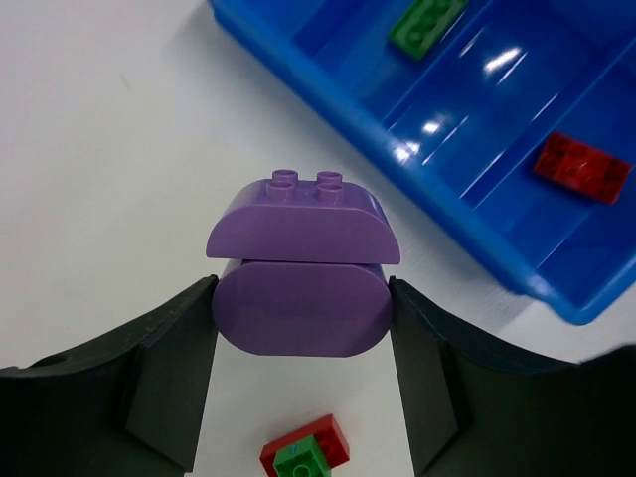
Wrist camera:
> Moving the blue tray at pixel [455, 124] horizontally to reach the purple oval brick at pixel [274, 308]: right or left?
left
> Which is it for the blue tray at pixel [455, 124] to reach the purple oval brick at pixel [274, 308]: farther from the camera, or closer to it?
closer
> What horizontal direction, left or right, takes the purple oval brick at pixel [274, 308] to the green brick at pixel [427, 20] in this picture?
right
> Toward the purple oval brick at pixel [274, 308] in the image: is the green brick at pixel [427, 20] moved up or down?
down
> From what you can see on screen, is the blue tray at pixel [455, 124] up or down from the purple oval brick at pixel [274, 308]?
up
> quick depth q: does the green brick at pixel [427, 20] need to go farther from the cam or closer to the cam to get to the purple oval brick at pixel [274, 308]?
closer
